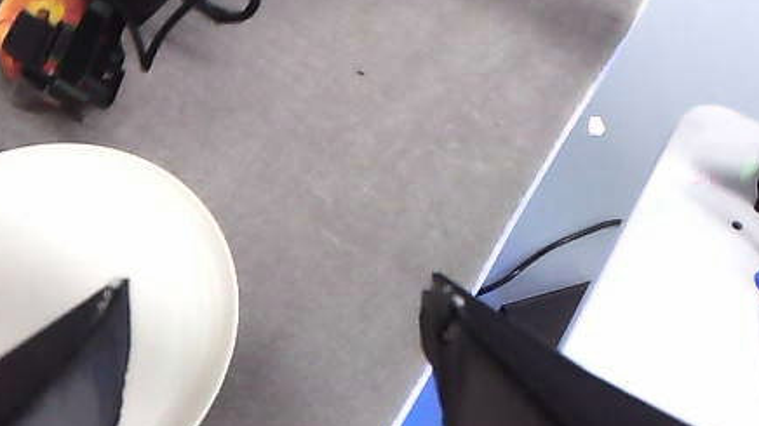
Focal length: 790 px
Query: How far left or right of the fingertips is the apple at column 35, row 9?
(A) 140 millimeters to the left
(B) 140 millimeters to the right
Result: A
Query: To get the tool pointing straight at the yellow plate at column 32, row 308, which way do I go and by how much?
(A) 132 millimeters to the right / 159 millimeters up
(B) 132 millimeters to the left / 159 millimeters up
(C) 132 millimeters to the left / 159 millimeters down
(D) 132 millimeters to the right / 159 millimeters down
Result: C
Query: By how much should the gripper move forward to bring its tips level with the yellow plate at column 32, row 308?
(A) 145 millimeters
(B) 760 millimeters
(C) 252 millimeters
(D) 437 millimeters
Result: C
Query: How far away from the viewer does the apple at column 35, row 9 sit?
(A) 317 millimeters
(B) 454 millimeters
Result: B
